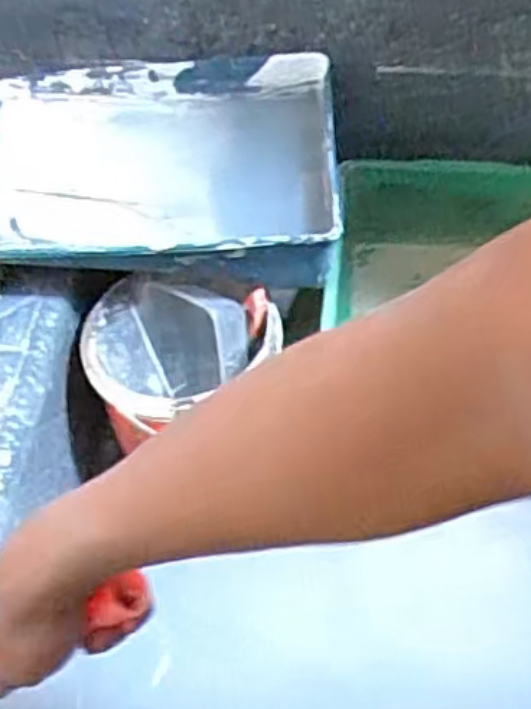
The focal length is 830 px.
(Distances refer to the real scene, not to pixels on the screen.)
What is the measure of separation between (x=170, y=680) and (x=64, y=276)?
395 millimetres

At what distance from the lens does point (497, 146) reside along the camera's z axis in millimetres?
1001

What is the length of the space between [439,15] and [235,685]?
2.385ft

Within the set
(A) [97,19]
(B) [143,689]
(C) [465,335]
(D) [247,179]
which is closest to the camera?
(C) [465,335]

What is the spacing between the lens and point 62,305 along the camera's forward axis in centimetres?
80.4

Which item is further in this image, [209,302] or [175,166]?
[175,166]

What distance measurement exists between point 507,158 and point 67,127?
51.6 centimetres

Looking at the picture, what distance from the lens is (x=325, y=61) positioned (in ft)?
2.998

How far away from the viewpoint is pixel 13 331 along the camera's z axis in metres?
0.780

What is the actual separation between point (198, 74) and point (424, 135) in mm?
280

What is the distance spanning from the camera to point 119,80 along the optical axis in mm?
925

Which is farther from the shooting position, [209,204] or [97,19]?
[97,19]

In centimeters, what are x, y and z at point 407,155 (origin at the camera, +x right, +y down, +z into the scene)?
(17.4, -24.4, 102.8)

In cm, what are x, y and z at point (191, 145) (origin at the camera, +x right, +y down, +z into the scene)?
(-7.8, -22.1, 88.7)

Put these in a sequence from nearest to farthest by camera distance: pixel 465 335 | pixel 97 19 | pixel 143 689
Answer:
pixel 465 335 → pixel 143 689 → pixel 97 19

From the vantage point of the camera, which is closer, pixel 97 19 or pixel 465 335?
pixel 465 335

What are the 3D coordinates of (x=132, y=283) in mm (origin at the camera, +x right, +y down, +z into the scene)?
(-130, -69, 813)

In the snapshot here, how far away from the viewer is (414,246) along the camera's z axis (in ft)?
3.570

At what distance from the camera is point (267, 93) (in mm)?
923

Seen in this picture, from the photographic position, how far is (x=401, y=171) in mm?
1024

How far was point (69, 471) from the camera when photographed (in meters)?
0.808

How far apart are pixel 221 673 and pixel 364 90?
657mm

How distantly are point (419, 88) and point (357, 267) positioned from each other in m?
0.226
